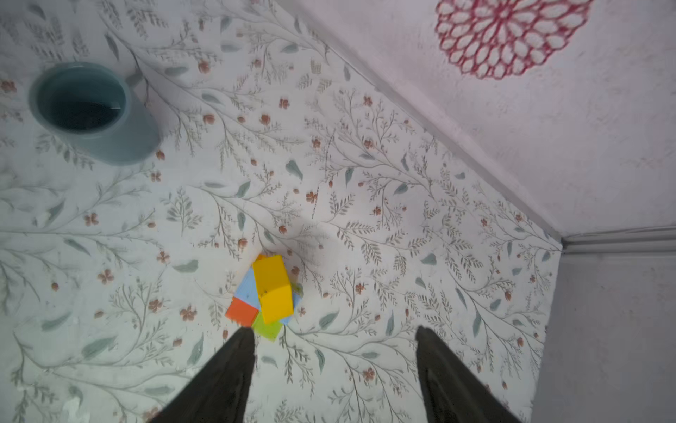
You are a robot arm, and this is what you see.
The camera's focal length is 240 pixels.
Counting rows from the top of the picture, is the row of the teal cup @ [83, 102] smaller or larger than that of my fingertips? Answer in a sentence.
The row number is smaller for the teal cup @ [83, 102].
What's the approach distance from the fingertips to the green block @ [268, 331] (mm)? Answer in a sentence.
Projected onto the approach axis, the distance from the fingertips to the green block @ [268, 331] comes to 112 mm.
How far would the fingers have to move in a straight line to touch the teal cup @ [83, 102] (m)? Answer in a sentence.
The distance separating the teal cup @ [83, 102] from the fingertips is 0.356 m.
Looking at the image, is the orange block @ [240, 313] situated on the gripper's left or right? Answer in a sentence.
In this image, the orange block @ [240, 313] sits on the gripper's left.
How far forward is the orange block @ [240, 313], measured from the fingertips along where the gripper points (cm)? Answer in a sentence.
Measured along the approach axis, the fingertips are short of the orange block @ [240, 313] by 11.6 cm.
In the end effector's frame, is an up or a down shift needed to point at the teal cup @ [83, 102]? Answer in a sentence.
In the gripper frame, pointing straight at the teal cup @ [83, 102] requires the gripper to move up.
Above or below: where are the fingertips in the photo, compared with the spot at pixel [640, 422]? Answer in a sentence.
The fingertips appear above the spot at pixel [640, 422] in the photo.
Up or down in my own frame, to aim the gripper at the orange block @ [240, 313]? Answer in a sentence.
In the gripper's own frame, pointing straight at the orange block @ [240, 313] requires the gripper to move down.
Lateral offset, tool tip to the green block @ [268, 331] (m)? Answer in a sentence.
To line the gripper up with the green block @ [268, 331], it needs to move 0.071 m left.
